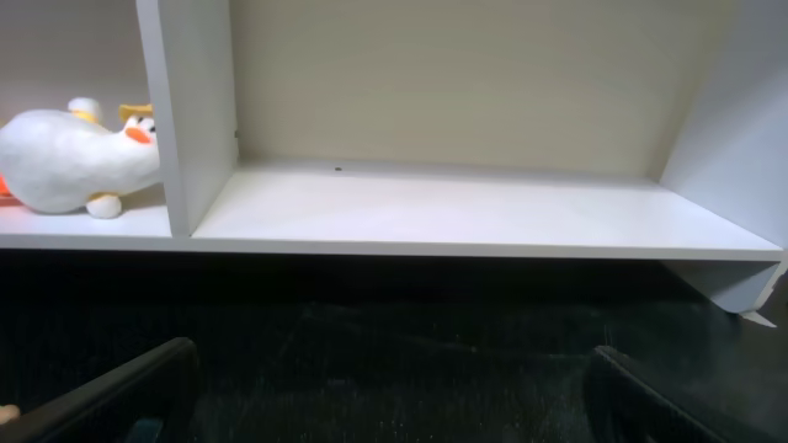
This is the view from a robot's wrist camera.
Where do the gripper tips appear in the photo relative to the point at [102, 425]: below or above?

above

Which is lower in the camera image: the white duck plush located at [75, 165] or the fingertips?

the fingertips

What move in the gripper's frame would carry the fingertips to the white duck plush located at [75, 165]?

left 230 millimetres, then down 24 millimetres, then forward 195 millimetres

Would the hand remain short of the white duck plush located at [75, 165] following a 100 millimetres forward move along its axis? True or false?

true

